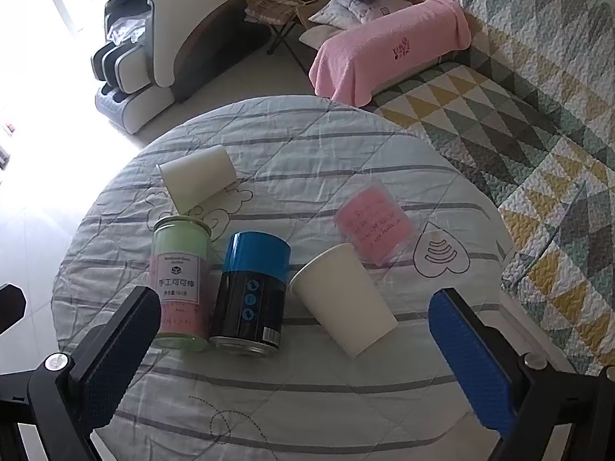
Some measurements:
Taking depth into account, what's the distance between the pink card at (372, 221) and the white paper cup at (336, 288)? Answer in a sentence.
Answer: My estimate is 0.079 m.
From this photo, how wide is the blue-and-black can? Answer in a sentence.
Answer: I'd put it at 0.062 m.
